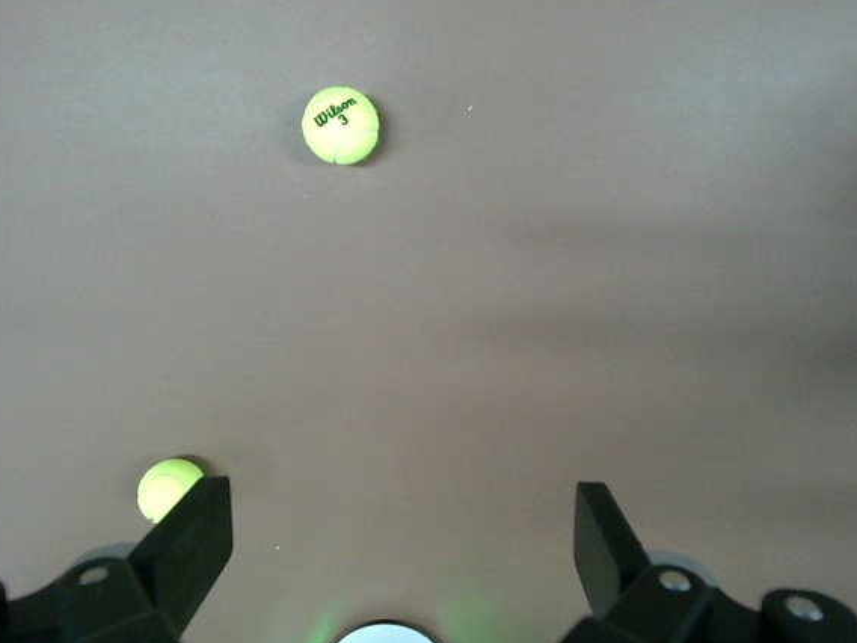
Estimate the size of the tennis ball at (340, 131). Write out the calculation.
True span ≈ 6.6 cm
Edge pixels: (340, 86), (340, 163)
Apparent span = 163 − 86 = 77 px
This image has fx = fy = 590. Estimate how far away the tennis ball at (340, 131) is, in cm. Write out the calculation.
Distance from the camera = focal length × true span / apparent span = 590 × 6.6 / 77 = 50.6 cm
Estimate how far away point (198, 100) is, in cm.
55.7
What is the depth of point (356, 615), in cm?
69.4
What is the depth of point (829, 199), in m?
0.598
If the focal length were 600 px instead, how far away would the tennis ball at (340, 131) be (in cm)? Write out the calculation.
Distance from the camera = focal length × true span / apparent span = 600 × 6.6 / 77 = 51.4 cm
